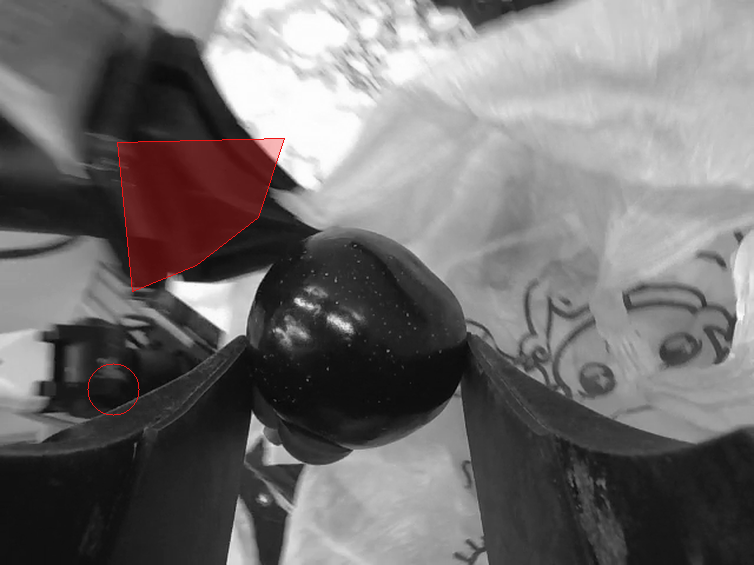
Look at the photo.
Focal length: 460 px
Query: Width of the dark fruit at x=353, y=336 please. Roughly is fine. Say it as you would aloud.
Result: Six centimetres
